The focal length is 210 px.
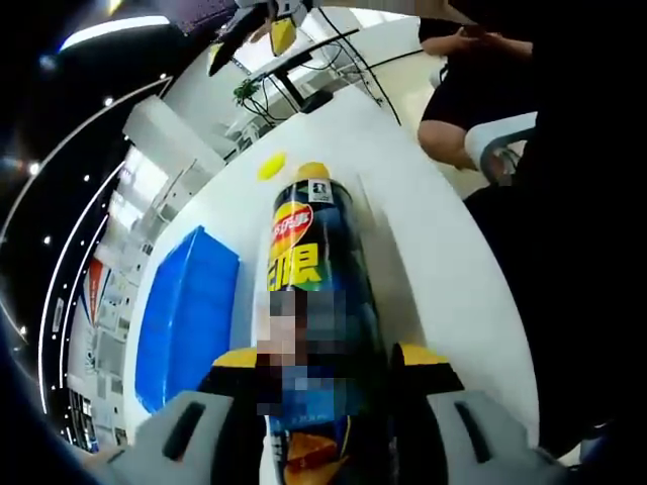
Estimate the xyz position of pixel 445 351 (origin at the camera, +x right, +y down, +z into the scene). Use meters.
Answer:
(0.070, 0.065, 0.107)

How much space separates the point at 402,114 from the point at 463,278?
210.8 centimetres

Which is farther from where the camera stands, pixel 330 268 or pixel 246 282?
pixel 246 282

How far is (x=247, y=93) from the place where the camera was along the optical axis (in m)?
1.953

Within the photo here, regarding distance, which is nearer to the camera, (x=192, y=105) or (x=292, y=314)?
(x=292, y=314)

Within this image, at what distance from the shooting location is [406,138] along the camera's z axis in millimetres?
226

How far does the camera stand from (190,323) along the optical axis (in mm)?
168

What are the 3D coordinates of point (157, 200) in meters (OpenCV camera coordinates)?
(-4.287, -1.123, 3.856)

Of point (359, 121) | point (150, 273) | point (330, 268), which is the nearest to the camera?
point (330, 268)

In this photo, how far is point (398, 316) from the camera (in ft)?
0.444

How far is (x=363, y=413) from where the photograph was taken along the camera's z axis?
6.6 cm

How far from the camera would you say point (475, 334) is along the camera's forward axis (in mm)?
101

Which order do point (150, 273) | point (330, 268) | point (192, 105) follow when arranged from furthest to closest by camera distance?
1. point (192, 105)
2. point (150, 273)
3. point (330, 268)

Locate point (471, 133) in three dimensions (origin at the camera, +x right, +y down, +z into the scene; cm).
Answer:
(25.8, -20.7, 28.9)

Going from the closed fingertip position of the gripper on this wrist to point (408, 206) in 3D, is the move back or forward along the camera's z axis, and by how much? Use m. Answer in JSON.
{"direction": "forward", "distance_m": 0.053}

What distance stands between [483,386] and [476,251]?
9.3 cm

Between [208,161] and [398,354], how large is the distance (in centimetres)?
454.7

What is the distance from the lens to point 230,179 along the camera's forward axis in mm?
517

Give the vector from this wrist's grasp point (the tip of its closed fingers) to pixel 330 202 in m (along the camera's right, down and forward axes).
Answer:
(0.002, -0.080, 0.018)

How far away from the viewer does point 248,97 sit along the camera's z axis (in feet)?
6.574

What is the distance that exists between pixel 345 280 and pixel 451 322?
0.251 feet

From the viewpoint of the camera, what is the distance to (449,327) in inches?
4.44

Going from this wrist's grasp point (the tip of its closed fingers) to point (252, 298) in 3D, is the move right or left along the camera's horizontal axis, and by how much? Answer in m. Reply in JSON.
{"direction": "left", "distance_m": 0.086}

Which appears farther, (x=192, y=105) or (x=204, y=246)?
(x=192, y=105)

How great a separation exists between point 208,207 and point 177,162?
160.83 inches

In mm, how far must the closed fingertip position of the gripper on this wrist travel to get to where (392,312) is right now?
48
